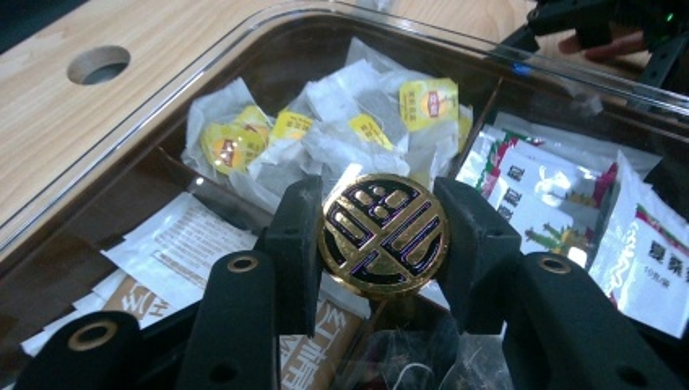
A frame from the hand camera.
With scissors working up from the picture's bottom, which of the round gold medallion or the yellow tag at <429, 101> do they reach first?

the round gold medallion

If you ran a tape measure from the lens to each object, which of the yellow tag at <429, 101> or the round gold medallion would give the smaller reading?

the round gold medallion

For a time-of-flight sensor at the lens, would the yellow tag at <429, 101> or the round gold medallion return its echo earlier? Answer the yellow tag at <429, 101> or the round gold medallion.

the round gold medallion

